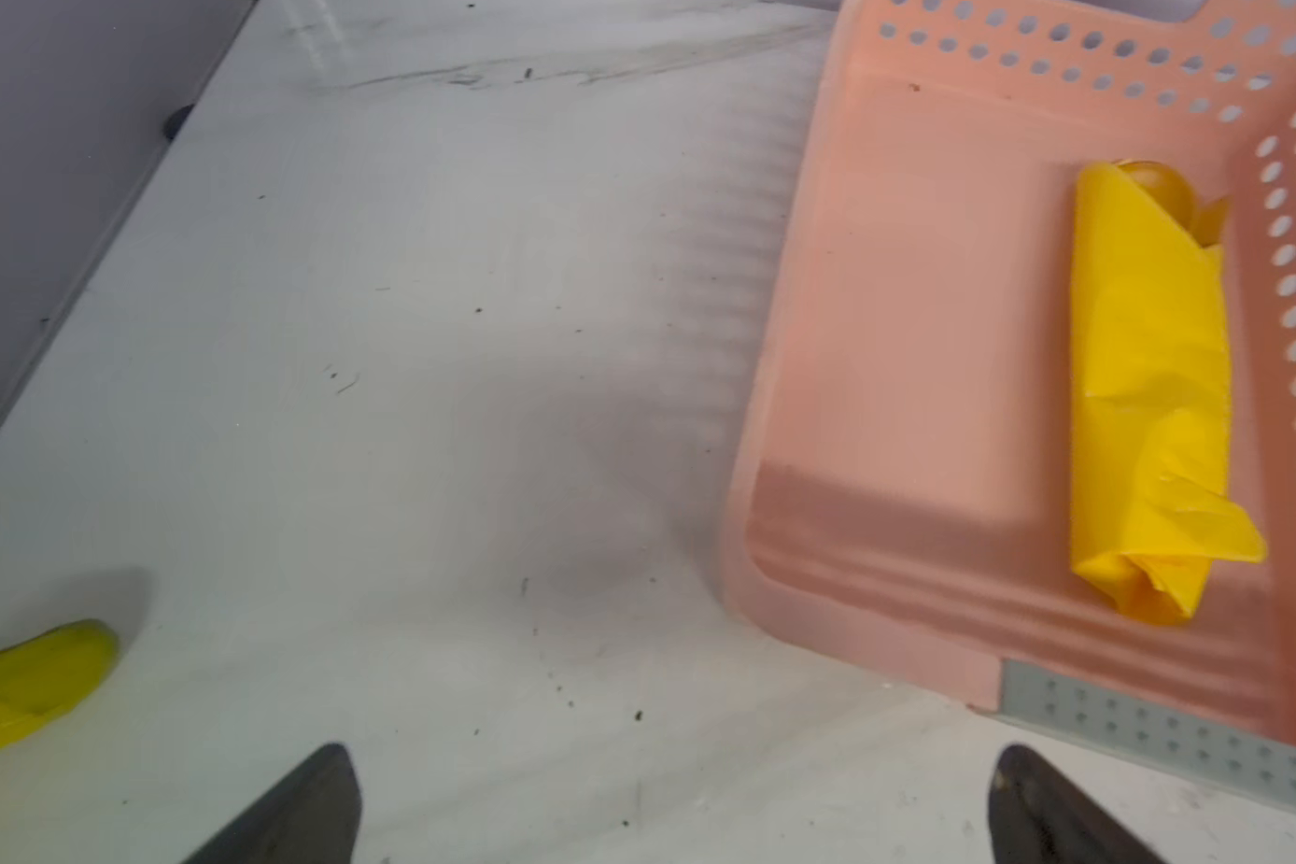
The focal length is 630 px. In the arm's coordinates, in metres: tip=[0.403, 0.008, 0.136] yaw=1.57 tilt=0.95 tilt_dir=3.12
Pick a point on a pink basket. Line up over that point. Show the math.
Pink basket: at (917, 311)
Going straight down, the gripper lands at: (661, 784)
Error right in the image ~ 0.107 m
Error up in the image ~ 0.164 m
Image right, in the arm's axes = (cos(yaw), sin(yaw)) = (cos(1.57), sin(1.57)) = (0.001, 1.000)
Image up, in the arm's axes = (-sin(yaw), cos(yaw)) = (-1.000, 0.001)
Move = error right * image right + error up * image up = 0.107 * (0.001, 1.000) + 0.164 * (-1.000, 0.001) = (-0.164, 0.107) m
New position = tip + move = (0.403, 0.008) + (-0.164, 0.107) = (0.239, 0.115) m
Length of the move = sqrt((-0.164)**2 + 0.107**2) = 0.196 m
Lined up to begin with (within 0.02 m)? 0.196 >= 0.02, so no
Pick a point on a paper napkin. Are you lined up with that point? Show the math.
Paper napkin: at (1148, 398)
Going straight down, the gripper lands at: (661, 784)
Error right in the image ~ 0.171 m
Error up in the image ~ 0.112 m
Image right, in the arm's axes = (cos(yaw), sin(yaw)) = (cos(1.57), sin(1.57)) = (0.001, 1.000)
Image up, in the arm's axes = (-sin(yaw), cos(yaw)) = (-1.000, 0.001)
Move = error right * image right + error up * image up = 0.171 * (0.001, 1.000) + 0.112 * (-1.000, 0.001) = (-0.112, 0.171) m
New position = tip + move = (0.403, 0.008) + (-0.112, 0.171) = (0.291, 0.179) m
Length of the move = sqrt((-0.112)**2 + 0.171**2) = 0.204 m
Lined up (within 0.02 m)? 0.204 >= 0.02, so no
